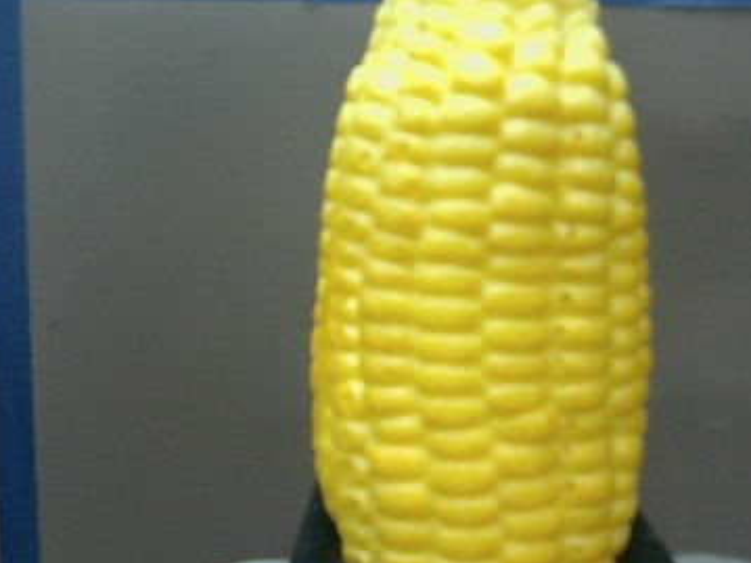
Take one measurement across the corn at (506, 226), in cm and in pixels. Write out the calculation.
True size ≈ 3.9 cm
Opposite edges: (323, 226), (643, 226)
Apparent size = 643 − 323 = 320 px
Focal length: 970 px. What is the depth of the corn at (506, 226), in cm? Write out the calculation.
Distance from the camera = focal length × true size / apparent size = 970 × 3.9 / 320 = 11.8 cm
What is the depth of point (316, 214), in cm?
19.5
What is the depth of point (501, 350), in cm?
11.0
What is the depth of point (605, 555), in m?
0.119
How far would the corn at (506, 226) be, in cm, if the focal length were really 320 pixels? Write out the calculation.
Distance from the camera = focal length × true size / apparent size = 320 × 3.9 / 320 = 3.9 cm
